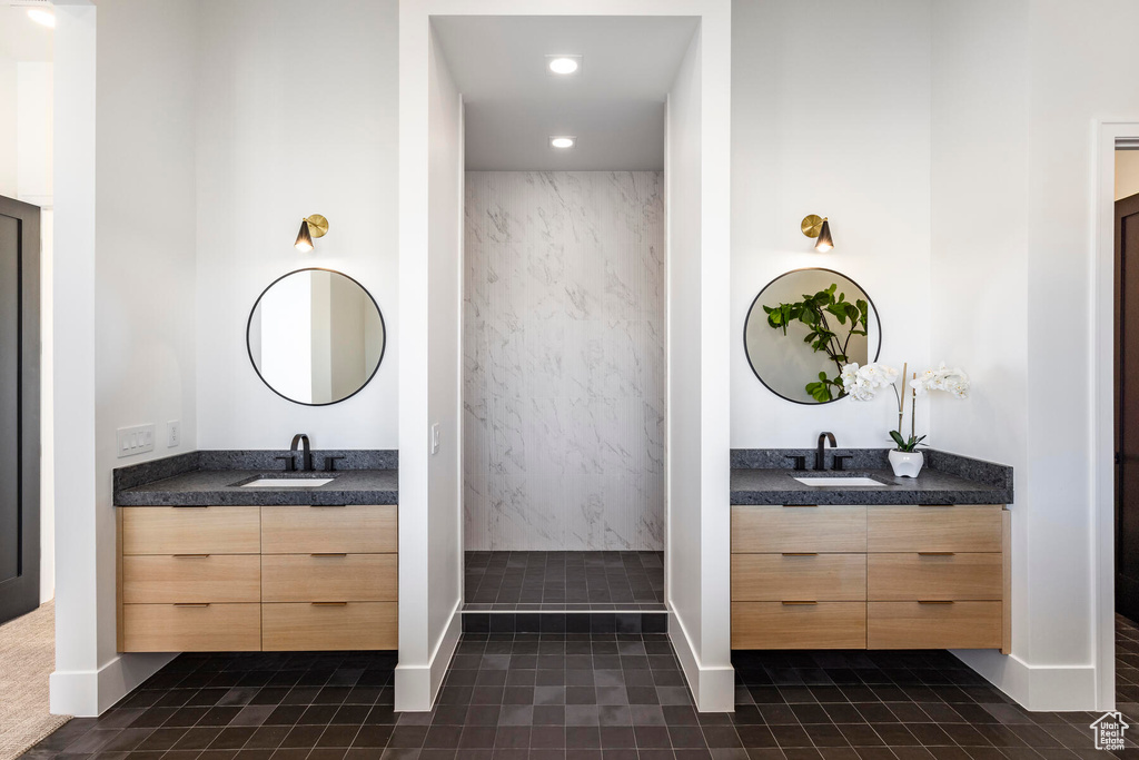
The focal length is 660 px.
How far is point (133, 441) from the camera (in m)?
2.686
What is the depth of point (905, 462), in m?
2.879
